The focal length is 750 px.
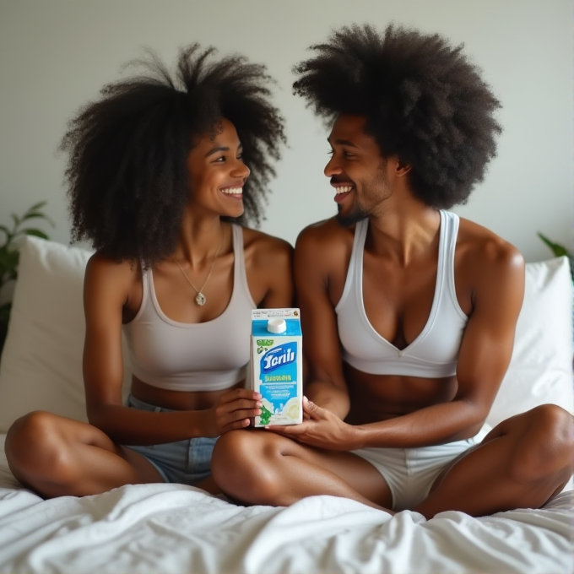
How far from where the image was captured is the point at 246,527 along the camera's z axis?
3.98 ft

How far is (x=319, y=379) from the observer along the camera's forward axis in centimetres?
167

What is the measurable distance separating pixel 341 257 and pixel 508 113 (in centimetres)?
88

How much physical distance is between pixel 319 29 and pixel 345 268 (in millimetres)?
880

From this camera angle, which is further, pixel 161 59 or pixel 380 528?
pixel 161 59

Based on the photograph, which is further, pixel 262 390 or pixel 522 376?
pixel 522 376

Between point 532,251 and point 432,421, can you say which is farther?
point 532,251

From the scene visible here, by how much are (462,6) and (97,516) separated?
5.67 ft

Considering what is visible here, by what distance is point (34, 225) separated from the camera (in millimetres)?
2348

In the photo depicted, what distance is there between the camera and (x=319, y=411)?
1455mm

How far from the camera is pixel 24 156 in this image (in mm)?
2297

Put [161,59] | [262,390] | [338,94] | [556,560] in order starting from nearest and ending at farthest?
1. [556,560]
2. [262,390]
3. [338,94]
4. [161,59]

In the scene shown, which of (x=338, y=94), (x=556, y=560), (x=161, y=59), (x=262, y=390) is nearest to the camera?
(x=556, y=560)

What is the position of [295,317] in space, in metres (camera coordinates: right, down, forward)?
(0.02, 0.06, 1.37)

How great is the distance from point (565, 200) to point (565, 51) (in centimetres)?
44

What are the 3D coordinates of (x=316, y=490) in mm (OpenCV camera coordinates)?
(57, 385, 1411)

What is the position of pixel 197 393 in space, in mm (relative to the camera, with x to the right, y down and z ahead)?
(-206, 244, 1708)

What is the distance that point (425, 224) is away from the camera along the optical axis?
66.3 inches

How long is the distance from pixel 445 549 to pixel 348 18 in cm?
159

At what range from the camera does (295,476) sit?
140 centimetres

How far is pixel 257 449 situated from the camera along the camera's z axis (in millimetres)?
1390

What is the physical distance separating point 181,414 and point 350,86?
0.78 m

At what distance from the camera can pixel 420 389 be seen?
164 cm
